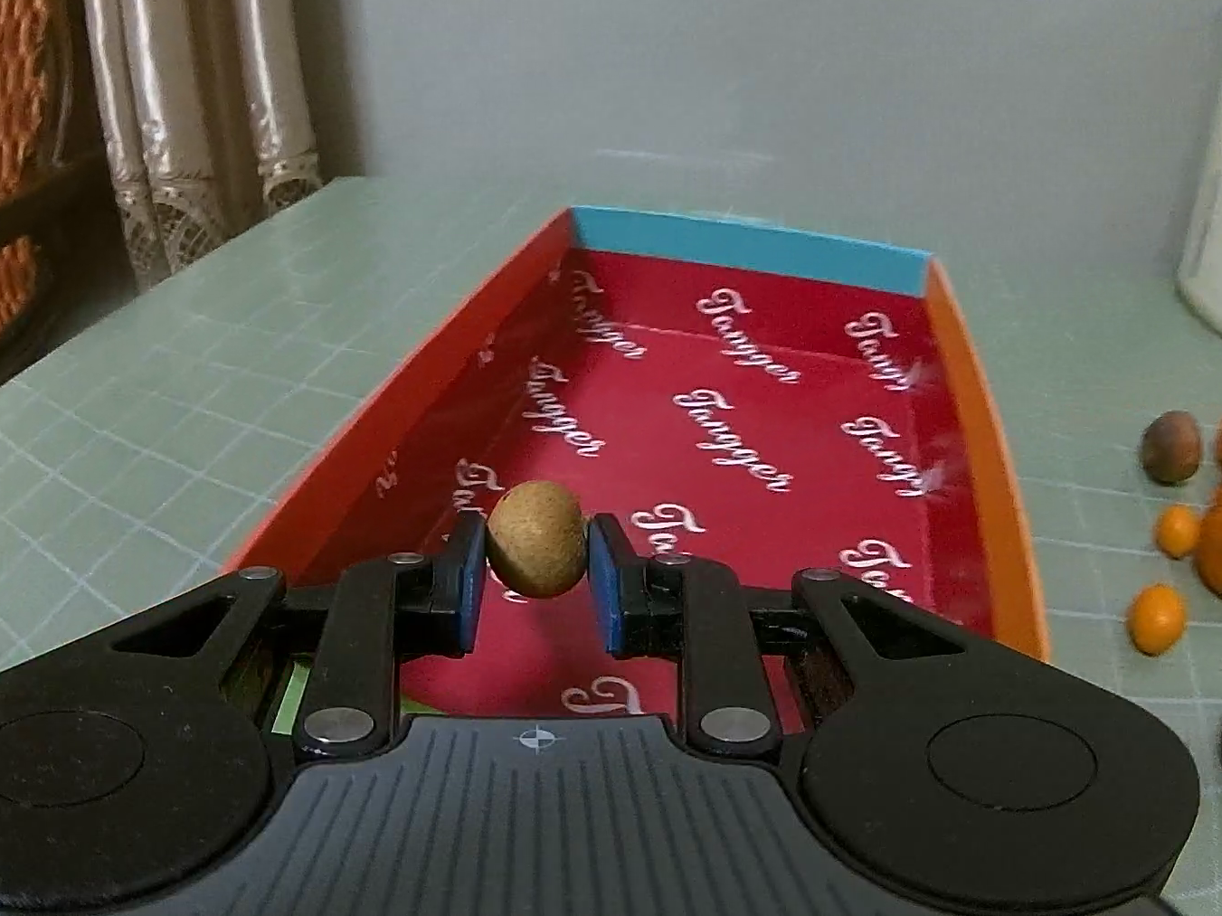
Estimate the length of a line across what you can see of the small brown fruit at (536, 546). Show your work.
Actual span ≈ 2.4 cm
Edge pixels: (536, 481), (536, 597)
Span in the image = 597 − 481 = 116 px
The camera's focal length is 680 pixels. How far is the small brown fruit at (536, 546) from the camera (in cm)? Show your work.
Distance from the camera = focal length × actual span / span in the image = 680 × 2.4 / 116 = 14.1 cm
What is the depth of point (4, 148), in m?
0.61
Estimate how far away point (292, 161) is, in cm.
59.5
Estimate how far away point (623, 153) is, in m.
0.54
